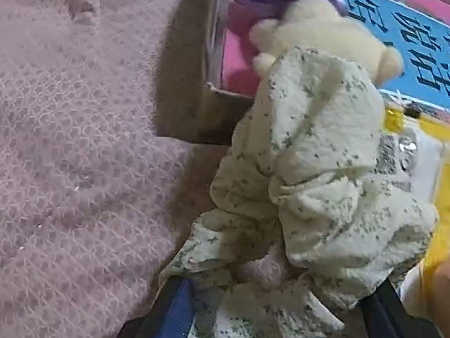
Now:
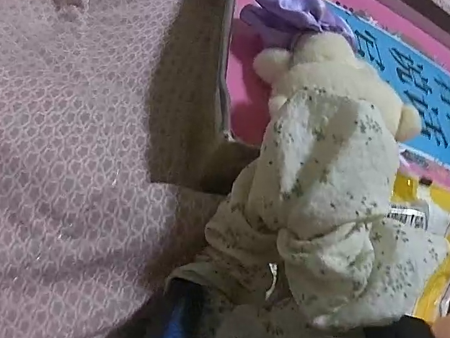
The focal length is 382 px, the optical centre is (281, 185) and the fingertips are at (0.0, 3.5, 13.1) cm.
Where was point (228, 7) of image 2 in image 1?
out of view
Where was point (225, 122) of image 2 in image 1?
[210, 77]
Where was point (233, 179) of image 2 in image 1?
[230, 131]
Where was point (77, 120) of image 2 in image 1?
[91, 96]
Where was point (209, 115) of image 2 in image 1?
[200, 77]
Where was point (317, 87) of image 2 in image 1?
[307, 47]
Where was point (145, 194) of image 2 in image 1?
[146, 144]
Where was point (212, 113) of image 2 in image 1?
[201, 73]
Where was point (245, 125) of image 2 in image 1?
[240, 84]
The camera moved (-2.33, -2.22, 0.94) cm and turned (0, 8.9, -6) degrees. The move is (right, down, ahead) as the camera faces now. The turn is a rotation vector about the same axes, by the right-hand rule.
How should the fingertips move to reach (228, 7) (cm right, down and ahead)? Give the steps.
Match in image 1: out of view, so can't triangulate
Estimated depth ≈ 14.1 cm
Right of the camera ≈ -2.1 cm
Down from the camera ≈ -7.2 cm
Offset = (right, down, depth) - fingertips = (-2.1, -7.2, 14.1) - (0.0, 3.5, 13.1) = (-2.1, -10.7, 1.0) cm
Between the fingers? no
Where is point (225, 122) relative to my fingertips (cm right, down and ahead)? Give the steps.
Match in image 1: (210, 77)
Lens distortion: small
With the camera's turn undone = (210, 77) rotated by (0, -8.9, 6) degrees = (159, 62)
Disparity in x = 159 - 225 = -66 px
Pixels from centre = 159 - 281 = -122 px
Depth = (focal length * move right - pixels from centre * move ahead) / disparity = (382 * (-2.33) - (-122) * 0.94) / (-66) = (-890.06 - (-114.68)) / (-66) = -775.38 / (-66) = 11.7 cm
Right of the camera = (x - centre x) * depth / focal length = (225 - 281) * 11.7 / 382 = -1.7 cm
Down from the camera = (y - centre y) * depth / focal length = (122 - 185) * 11.7 / 382 = -1.9 cm
Offset = (right, down, depth) - fingertips = (-1.7, -1.9, 11.7) - (0.0, 3.5, 13.1) = (-1.7, -5.4, -1.4) cm
Between the fingers? no
